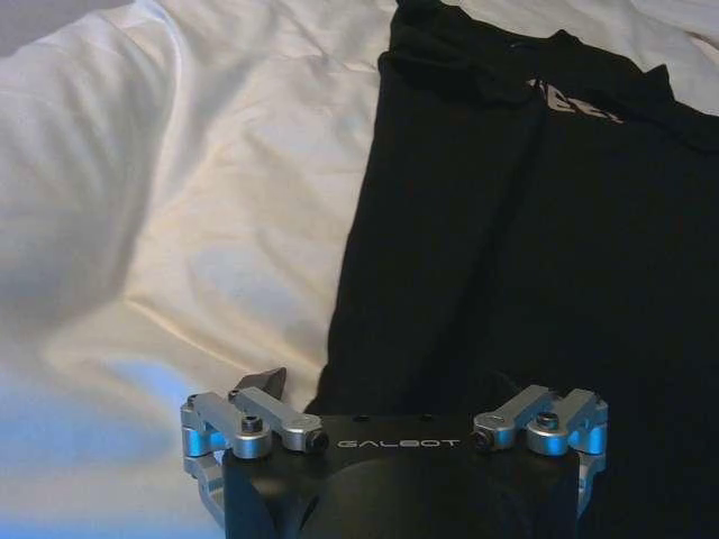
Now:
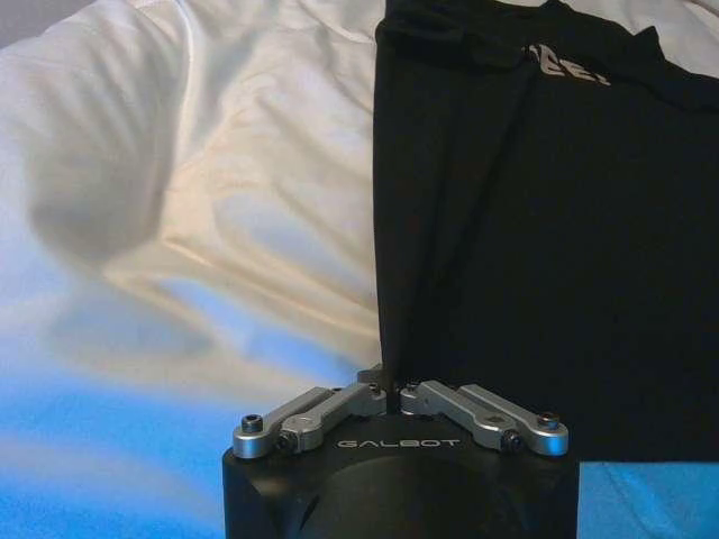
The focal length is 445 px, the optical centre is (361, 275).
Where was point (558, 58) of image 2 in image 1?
[566, 96]
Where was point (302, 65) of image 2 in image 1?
[297, 97]
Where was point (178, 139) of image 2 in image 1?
[155, 176]
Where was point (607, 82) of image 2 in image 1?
[619, 120]
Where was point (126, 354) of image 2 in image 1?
[59, 463]
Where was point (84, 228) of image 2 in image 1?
[26, 294]
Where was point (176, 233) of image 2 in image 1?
[144, 291]
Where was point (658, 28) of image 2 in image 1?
[669, 66]
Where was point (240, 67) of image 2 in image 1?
[230, 97]
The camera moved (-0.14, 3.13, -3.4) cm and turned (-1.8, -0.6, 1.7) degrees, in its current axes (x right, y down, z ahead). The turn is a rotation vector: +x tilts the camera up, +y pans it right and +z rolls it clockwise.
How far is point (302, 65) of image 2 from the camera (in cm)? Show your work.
Same point in image 1: (297, 97)
Lens distortion: small
Without the rotation = (297, 97) rotated by (1.8, 0.6, -1.7) degrees = (295, 83)
Disparity in y = 83 - 65 = 18 px
Pixels from centre = 83 - 275 = -192 px
Depth = (focal length * move down - pixels from centre * move ahead) / disparity = (445 * 3.13 - (-192) * (-3.4)) / 18 = (1392.85 - 652.8) / 18 = 740.05 / 18 = 41.1 cm
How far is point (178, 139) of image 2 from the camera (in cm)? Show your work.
Same point in image 1: (155, 176)
Lens distortion: small
Without the rotation = (155, 176) rotated by (1.8, 0.6, -1.7) degrees = (156, 168)
Disparity in y = 168 - 139 = 29 px
Pixels from centre = 168 - 275 = -107 px
Depth = (focal length * move down - pixels from centre * move ahead) / disparity = (445 * 3.13 - (-107) * (-3.4)) / 29 = (1392.85 - 363.8) / 29 = 1029.05 / 29 = 35.5 cm
